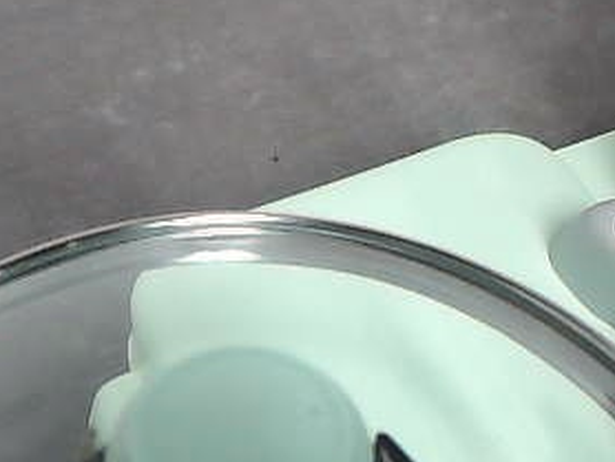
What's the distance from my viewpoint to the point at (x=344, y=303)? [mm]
181 mm.
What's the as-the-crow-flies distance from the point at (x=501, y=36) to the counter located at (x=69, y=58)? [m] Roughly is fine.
0.23 m.
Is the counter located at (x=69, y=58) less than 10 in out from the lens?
No.
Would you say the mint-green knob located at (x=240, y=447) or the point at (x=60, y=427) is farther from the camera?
The point at (x=60, y=427).
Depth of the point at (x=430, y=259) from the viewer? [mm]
182 mm.
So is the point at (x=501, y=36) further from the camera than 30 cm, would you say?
Yes.
